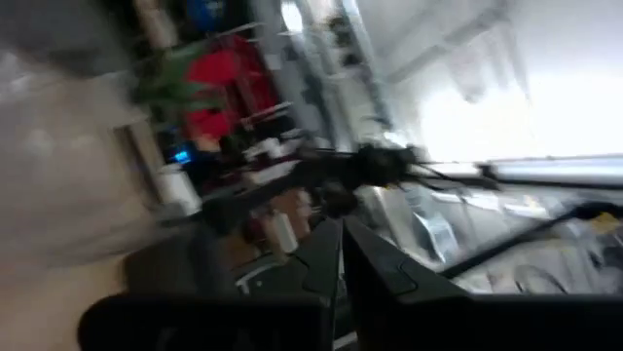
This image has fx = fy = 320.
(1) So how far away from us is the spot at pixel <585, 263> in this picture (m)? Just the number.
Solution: 2.0
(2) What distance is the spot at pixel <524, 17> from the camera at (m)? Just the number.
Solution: 2.1
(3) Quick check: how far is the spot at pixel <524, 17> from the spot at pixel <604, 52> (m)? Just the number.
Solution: 0.5
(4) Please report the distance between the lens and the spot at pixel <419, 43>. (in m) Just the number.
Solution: 3.1
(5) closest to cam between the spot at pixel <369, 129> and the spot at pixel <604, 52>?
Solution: spot at pixel <604, 52>
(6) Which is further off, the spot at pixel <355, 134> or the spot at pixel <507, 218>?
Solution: spot at pixel <355, 134>
